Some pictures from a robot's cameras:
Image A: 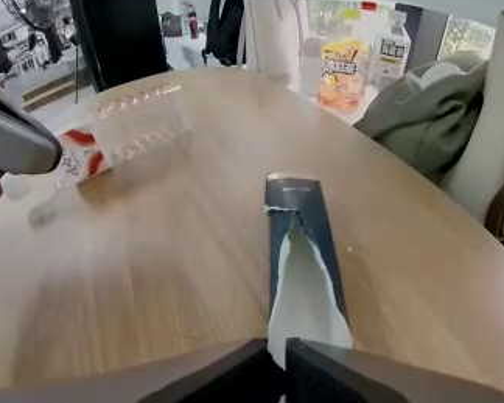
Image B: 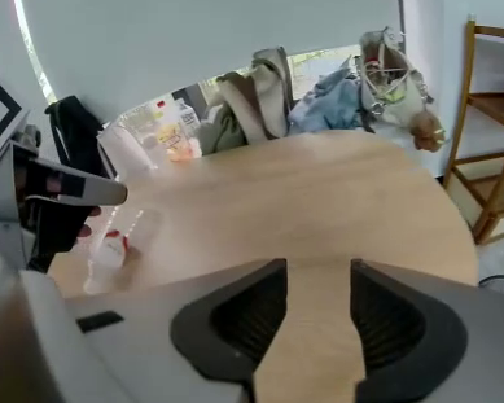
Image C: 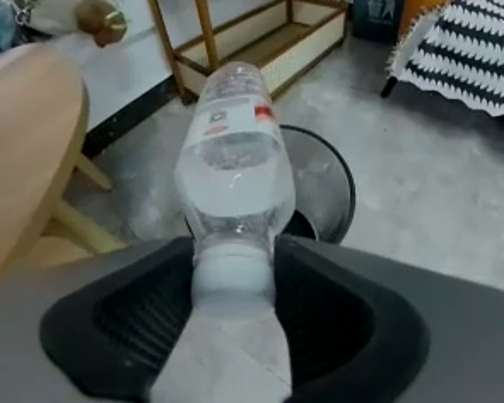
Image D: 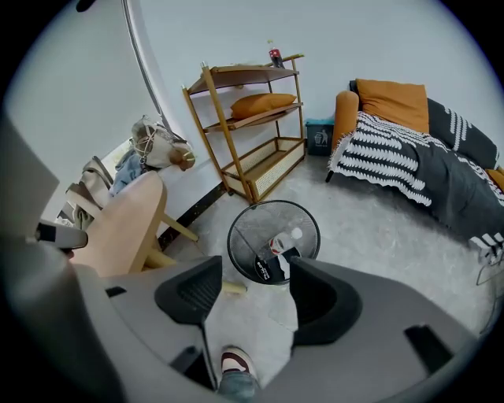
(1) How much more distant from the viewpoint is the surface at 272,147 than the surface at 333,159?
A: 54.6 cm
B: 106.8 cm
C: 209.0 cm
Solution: A
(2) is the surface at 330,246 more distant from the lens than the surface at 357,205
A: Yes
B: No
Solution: B
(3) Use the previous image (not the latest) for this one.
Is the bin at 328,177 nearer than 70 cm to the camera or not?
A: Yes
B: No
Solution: A
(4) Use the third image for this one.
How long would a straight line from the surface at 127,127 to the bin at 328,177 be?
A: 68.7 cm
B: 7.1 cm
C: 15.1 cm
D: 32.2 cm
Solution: A
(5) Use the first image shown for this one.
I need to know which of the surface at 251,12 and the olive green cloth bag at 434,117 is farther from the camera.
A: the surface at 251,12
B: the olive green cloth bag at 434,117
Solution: A
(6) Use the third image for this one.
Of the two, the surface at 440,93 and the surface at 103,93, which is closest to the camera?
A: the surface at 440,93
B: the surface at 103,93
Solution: A
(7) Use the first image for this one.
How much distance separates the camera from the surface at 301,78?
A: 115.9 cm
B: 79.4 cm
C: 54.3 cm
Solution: C
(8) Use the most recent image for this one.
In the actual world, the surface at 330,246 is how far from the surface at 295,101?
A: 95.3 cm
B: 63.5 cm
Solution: A
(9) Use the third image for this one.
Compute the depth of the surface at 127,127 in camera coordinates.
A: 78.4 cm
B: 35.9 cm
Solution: A
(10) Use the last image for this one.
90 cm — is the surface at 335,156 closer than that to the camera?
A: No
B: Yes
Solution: B
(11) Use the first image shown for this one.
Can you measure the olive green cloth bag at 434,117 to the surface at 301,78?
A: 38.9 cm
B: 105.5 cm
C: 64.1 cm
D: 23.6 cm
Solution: A
